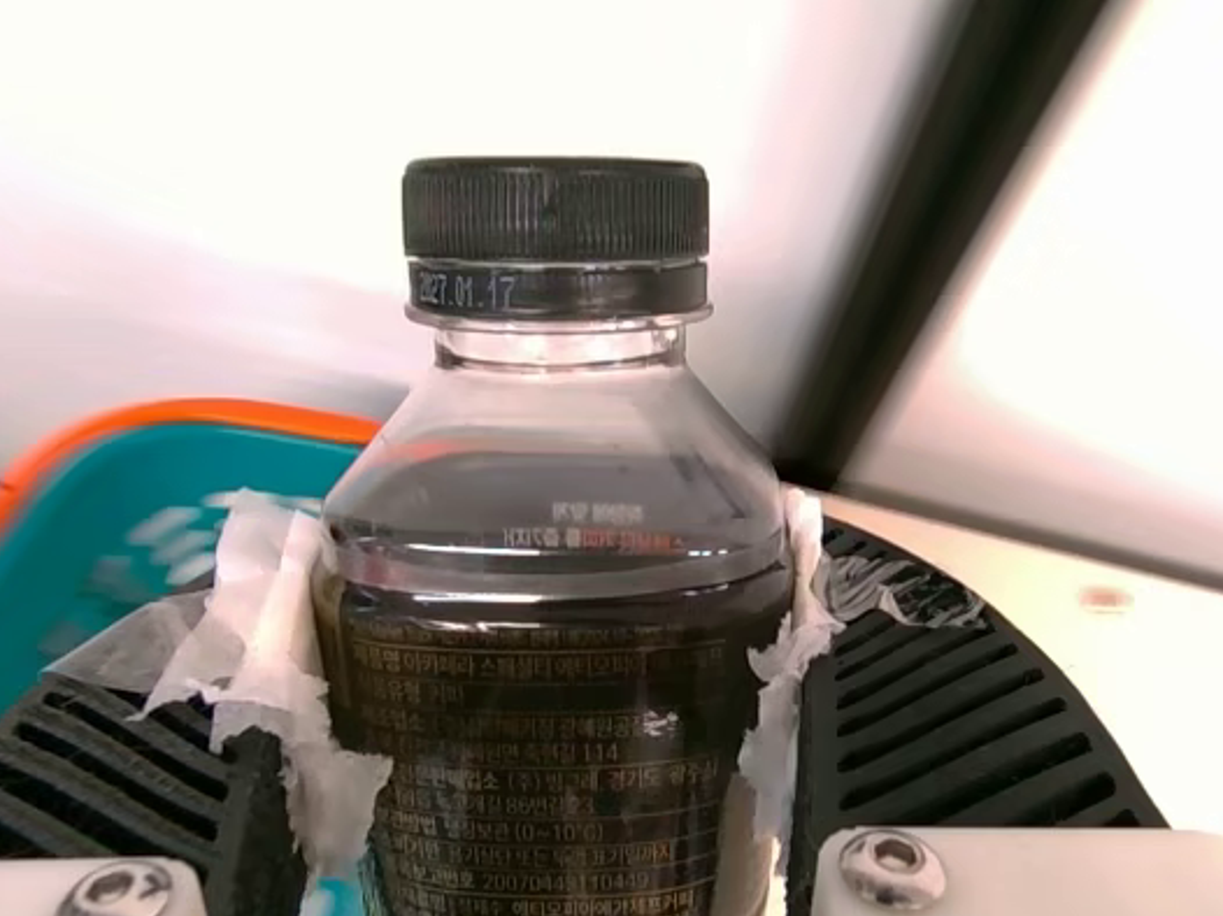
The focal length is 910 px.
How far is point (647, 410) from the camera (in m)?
0.105
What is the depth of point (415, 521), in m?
0.098
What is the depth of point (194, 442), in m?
0.373
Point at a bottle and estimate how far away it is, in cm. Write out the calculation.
Location: (556, 577)
Opposite edges: (322, 637), (775, 637)
Size in pixels = 775 - 322 = 453 px
Actual size ≈ 5.0 cm
Distance = focal length * actual size / size in pixels = 910 * 5.0 / 453 = 10.0 cm
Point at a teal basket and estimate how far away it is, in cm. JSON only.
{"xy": [117, 531], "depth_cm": 37.5}
